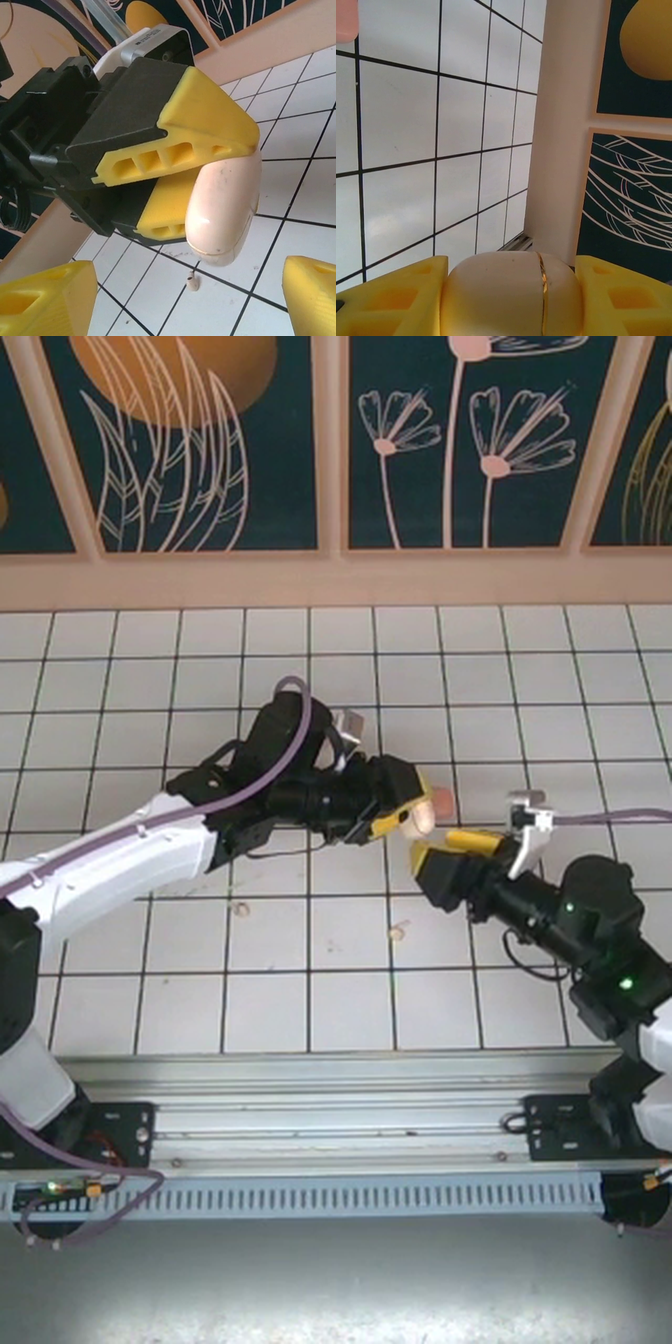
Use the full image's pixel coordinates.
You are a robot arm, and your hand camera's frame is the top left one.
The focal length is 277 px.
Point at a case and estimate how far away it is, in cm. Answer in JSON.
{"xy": [228, 210], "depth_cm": 9.6}
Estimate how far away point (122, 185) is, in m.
0.16
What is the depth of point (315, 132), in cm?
41.0
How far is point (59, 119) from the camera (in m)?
0.12
